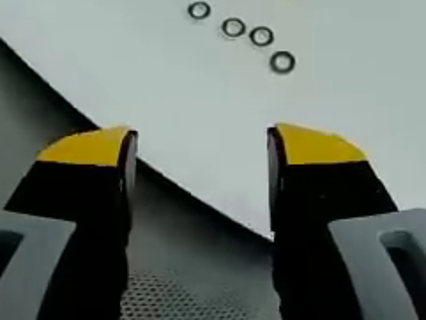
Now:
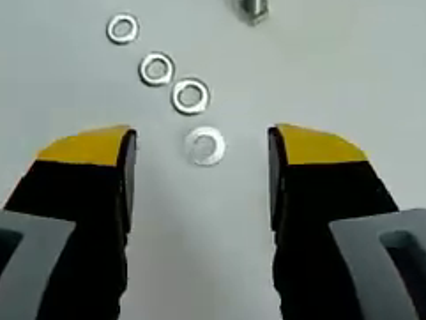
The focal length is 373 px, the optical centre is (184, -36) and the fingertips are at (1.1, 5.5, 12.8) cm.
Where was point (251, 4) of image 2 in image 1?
out of view
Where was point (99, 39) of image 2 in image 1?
[185, 20]
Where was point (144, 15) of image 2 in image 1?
out of view
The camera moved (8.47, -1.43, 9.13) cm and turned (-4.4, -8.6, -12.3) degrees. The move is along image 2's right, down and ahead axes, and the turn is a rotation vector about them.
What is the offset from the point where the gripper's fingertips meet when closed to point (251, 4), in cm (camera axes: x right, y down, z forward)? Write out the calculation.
In image 1: out of view, so can't triangulate
Estimated depth ≈ 18.9 cm
Right of the camera = (x - centre x) * depth / focal length = (251 - 184) * 18.9 / 373 = 3.4 cm
Down from the camera = (y - centre y) * depth / focal length = (4 - (-36)) * 18.9 / 373 = 2.0 cm
From the fingertips = (right, down, depth) - fingertips = (3.4, 2.0, 18.9) - (1.1, 5.5, 12.8) = (2.3, -3.5, 6.1) cm
Between the fingers? no
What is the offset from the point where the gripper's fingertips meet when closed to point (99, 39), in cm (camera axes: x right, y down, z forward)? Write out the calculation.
In image 1: (185, 20)
Lens distortion: small
With the camera's turn undone = (185, 20) rotated by (4.4, 8.6, 12.3) degrees = (232, -4)
Parallax in x = 232 - 99 = 133 px
Pixels from centre = 232 - 184 = 48 px
Depth = (focal length * move right - pixels from centre * move ahead) / parallax = (373 * 8.47 - 48 * 9.13) / 133 = (3159.31 - 438.24) / 133 = 2721.07 / 133 = 20.5 cm
Right of the camera ≈ -4.8 cm
Down from the camera ≈ 4.3 cm
From the fingertips = (right, down, depth) - fingertips = (-4.8, 4.3, 20.5) - (1.1, 5.5, 12.8) = (-5.9, -1.2, 7.7) cm
Between the fingers? no
